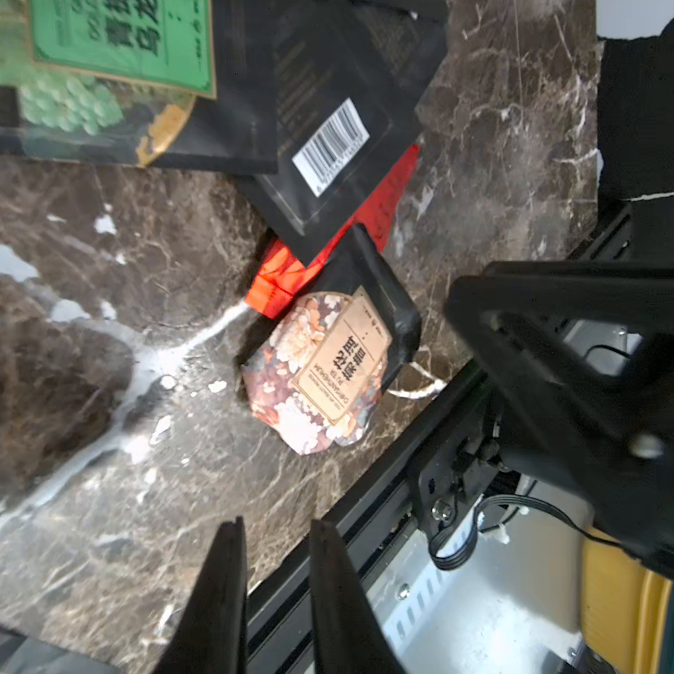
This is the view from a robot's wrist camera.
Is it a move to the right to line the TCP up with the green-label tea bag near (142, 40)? No
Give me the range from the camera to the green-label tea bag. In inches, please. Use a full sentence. From the lens, the green-label tea bag is about 4.2 inches away.
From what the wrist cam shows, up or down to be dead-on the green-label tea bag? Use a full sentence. To aim directly at the green-label tea bag, the end effector must shift, in its own camera frame, up.
